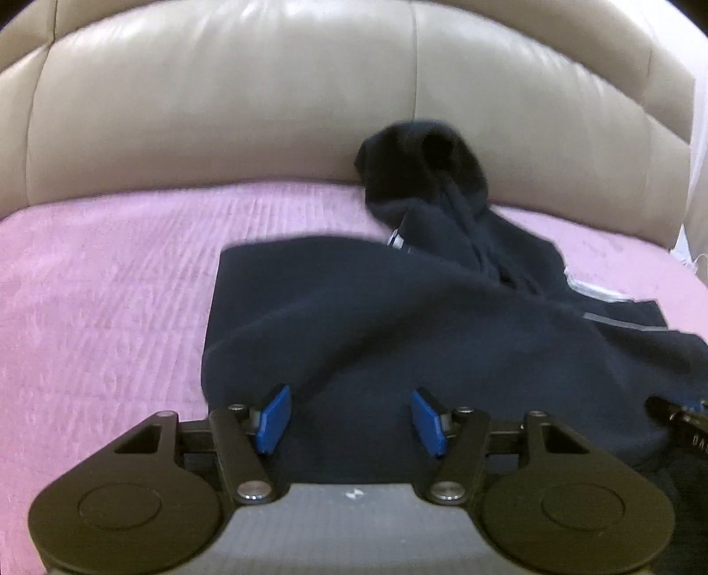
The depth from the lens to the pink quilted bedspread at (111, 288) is 25.2 cm.
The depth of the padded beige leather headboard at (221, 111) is 35.4 cm.
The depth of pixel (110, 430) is 15.6 cm.
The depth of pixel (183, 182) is 39.7 cm.
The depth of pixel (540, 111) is 40.9 cm.
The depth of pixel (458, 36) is 35.1 cm.
